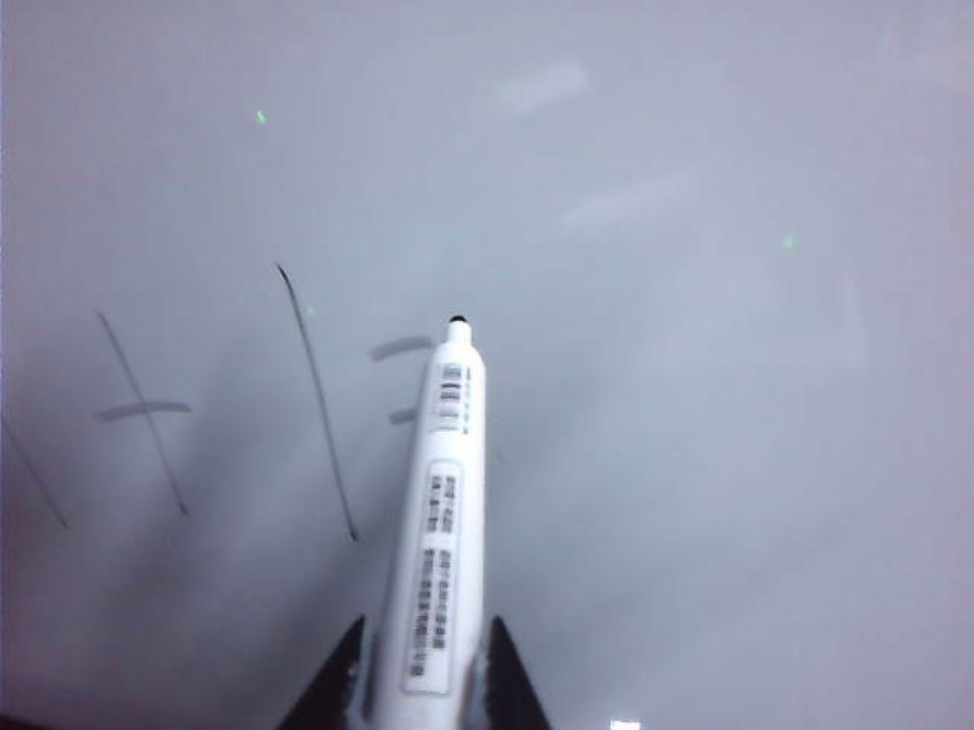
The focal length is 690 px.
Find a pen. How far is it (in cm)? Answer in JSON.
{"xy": [439, 531], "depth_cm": 10.7}
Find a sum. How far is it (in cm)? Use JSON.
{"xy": [148, 408], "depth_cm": 31.3}
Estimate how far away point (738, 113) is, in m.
0.175
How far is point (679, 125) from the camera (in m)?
0.181
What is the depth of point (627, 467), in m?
0.231
